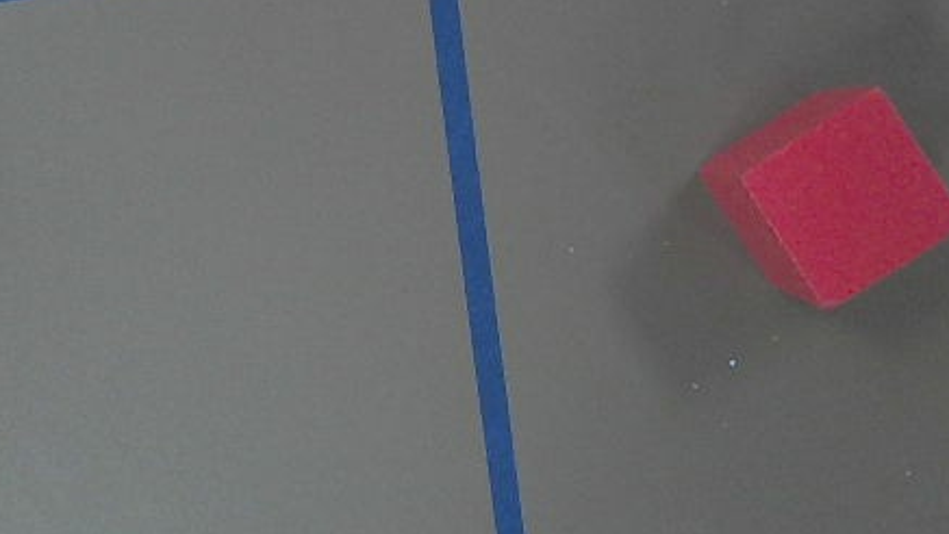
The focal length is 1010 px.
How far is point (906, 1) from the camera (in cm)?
34.1
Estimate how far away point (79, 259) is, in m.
0.363
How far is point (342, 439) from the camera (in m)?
0.363
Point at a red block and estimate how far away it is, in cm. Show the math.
Pixel: (832, 198)
Edges: (781, 116), (884, 277)
Size in pixels = √((884 − 781)² + (277 − 116)²) = 191 px
Actual size ≈ 6.0 cm
Distance from the camera = focal length × actual size ÷ size in pixels = 1010 × 6.0 ÷ 191 = 31.7 cm
